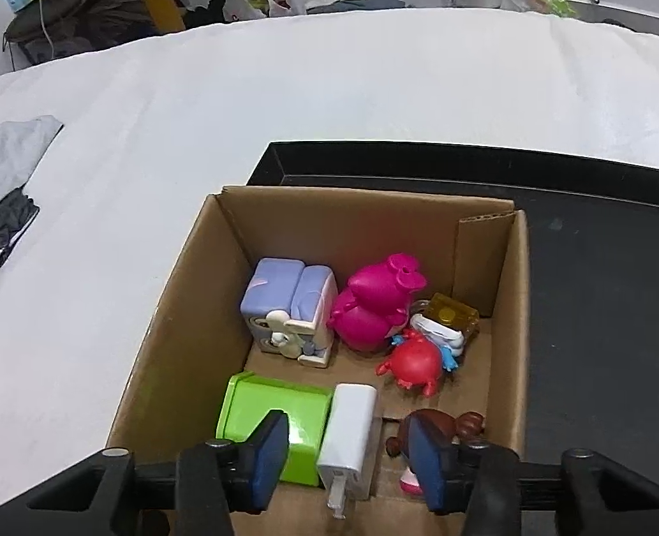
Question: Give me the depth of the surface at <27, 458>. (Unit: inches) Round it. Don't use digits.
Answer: eleven inches

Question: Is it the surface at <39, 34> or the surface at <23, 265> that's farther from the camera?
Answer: the surface at <39, 34>

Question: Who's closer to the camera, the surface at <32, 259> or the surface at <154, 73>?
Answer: the surface at <32, 259>

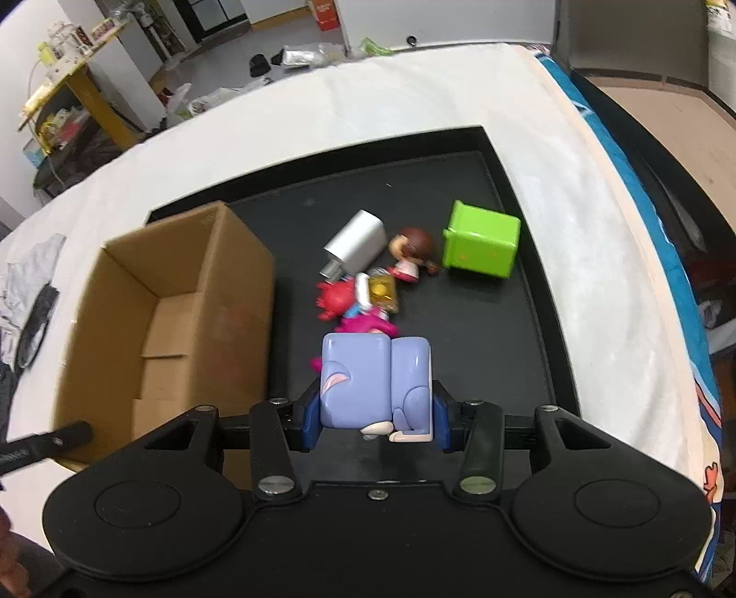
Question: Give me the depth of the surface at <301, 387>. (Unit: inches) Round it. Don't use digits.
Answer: ten inches

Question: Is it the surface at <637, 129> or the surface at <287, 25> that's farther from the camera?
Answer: the surface at <287, 25>

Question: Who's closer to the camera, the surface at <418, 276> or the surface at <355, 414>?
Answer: the surface at <355, 414>

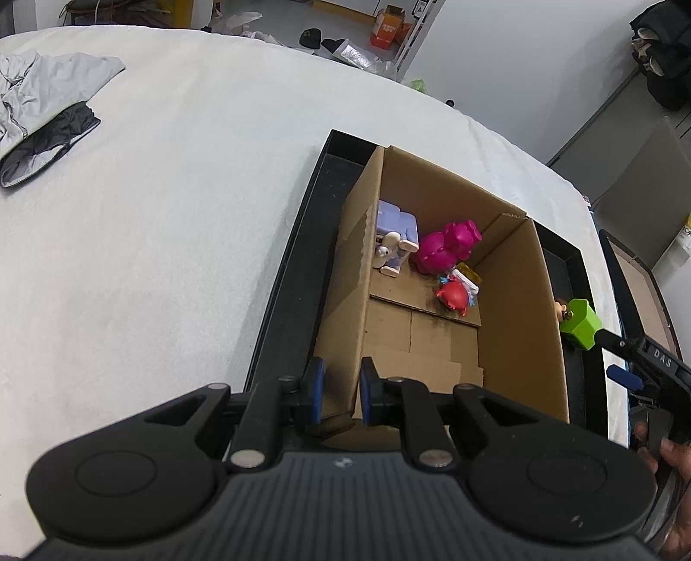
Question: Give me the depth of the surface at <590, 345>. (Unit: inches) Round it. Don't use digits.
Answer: twelve inches

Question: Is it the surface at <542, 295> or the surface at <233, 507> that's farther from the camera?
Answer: the surface at <542, 295>

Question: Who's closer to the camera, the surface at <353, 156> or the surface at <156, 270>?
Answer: the surface at <156, 270>

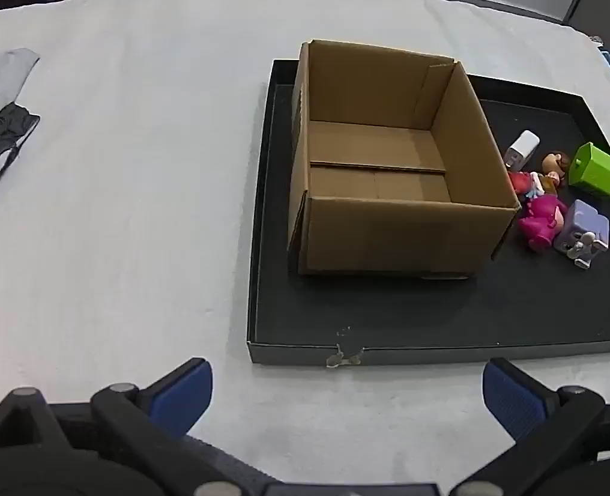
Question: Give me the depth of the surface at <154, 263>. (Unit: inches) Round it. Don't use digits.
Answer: fourteen inches

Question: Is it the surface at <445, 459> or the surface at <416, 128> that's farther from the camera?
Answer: the surface at <416, 128>

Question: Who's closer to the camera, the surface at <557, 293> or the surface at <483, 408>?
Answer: the surface at <483, 408>

